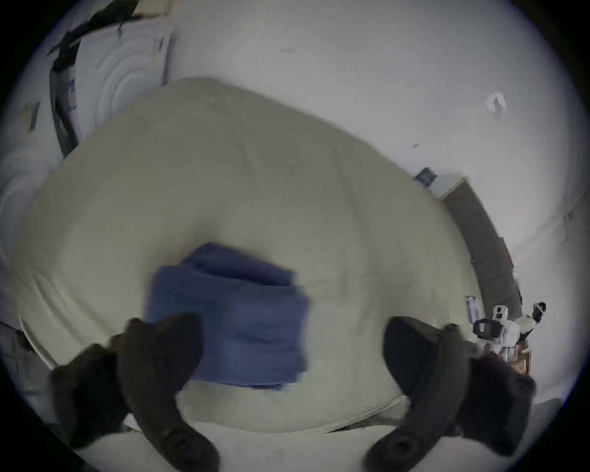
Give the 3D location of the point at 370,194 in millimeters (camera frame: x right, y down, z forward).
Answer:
(261, -144, 571)

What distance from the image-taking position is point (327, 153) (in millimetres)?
592

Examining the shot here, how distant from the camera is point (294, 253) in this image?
0.335m

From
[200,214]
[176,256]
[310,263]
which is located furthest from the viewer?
[310,263]

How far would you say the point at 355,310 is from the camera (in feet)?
1.076

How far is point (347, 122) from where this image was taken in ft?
2.862

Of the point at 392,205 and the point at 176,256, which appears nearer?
the point at 176,256

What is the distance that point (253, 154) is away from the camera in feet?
1.387

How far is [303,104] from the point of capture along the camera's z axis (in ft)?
2.625

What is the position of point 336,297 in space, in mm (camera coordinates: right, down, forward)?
(80, 119, 326)

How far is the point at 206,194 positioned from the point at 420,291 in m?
0.636

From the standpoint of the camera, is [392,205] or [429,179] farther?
[429,179]

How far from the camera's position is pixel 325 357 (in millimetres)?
259

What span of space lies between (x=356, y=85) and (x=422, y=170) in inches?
32.52

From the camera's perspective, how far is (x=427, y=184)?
1167mm

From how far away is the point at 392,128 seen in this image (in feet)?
2.828

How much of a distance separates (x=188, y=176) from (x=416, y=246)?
0.727 m

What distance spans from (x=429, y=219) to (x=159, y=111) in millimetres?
1240

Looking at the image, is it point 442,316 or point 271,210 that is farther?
point 442,316

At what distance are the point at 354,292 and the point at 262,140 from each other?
472 millimetres

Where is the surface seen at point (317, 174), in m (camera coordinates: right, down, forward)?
(0.064, -0.177, 0.489)

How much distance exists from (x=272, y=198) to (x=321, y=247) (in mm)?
149

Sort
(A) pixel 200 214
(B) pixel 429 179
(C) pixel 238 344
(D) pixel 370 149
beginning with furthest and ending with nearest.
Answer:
(B) pixel 429 179 > (D) pixel 370 149 > (A) pixel 200 214 > (C) pixel 238 344
